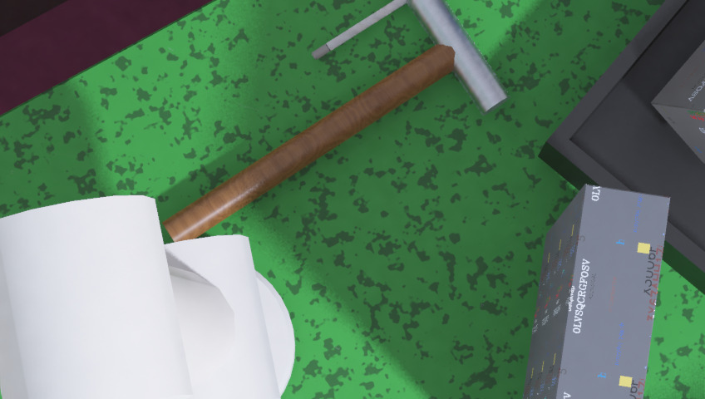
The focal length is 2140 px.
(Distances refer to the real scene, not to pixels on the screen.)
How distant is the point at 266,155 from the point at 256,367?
0.833ft

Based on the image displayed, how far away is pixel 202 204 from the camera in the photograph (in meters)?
1.672

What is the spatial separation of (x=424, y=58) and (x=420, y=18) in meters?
0.034

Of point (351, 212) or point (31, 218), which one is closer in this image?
point (31, 218)

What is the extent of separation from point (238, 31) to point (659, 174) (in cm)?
35.5

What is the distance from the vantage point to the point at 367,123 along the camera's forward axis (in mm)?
1687

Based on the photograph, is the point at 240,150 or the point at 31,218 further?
the point at 240,150

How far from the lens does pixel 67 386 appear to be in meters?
1.189

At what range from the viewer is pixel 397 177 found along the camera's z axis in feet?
5.577

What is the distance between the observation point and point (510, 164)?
1.701 m

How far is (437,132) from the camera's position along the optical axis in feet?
5.593

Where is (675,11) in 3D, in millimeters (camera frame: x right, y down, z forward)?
(248, -144, 1641)

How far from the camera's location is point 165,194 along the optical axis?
1.698m

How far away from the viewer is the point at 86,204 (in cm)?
120.7

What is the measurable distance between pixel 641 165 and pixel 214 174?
0.339 m

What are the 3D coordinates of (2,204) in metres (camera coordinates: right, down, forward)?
(-0.277, 0.004, 1.697)

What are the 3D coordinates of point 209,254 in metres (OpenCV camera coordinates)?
(-0.098, 0.038, 1.478)

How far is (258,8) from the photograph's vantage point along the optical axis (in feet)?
5.636

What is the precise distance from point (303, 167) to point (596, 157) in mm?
233

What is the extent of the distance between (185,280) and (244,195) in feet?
1.000
